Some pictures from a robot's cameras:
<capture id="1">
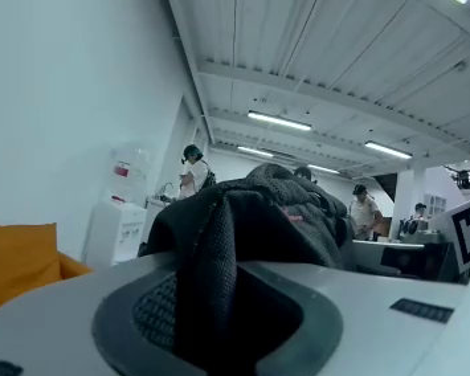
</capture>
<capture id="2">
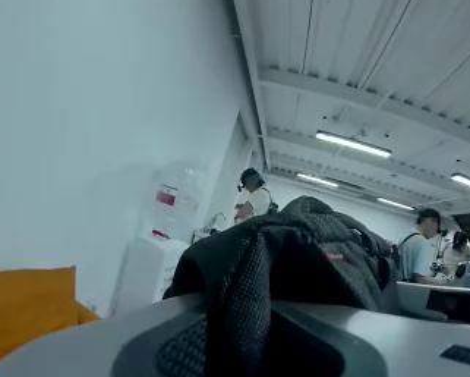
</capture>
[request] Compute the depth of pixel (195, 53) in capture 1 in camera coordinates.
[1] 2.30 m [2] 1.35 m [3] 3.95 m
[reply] 1
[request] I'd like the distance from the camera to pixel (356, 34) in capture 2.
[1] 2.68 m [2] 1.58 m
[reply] 2
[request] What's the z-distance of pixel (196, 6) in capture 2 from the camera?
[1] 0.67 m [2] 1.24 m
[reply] 2
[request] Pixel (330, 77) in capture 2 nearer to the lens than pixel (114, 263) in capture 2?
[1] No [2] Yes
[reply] 1
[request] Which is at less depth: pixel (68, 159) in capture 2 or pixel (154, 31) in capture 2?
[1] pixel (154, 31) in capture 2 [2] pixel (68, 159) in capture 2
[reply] 2
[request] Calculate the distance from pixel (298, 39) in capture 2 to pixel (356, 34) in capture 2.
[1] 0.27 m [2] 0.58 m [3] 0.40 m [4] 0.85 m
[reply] 2
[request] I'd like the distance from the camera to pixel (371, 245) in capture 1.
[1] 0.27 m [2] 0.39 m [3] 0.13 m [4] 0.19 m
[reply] 4
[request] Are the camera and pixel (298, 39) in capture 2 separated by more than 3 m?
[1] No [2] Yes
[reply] 1
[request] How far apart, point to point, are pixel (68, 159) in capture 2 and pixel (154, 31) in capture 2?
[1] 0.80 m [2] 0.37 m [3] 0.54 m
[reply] 1
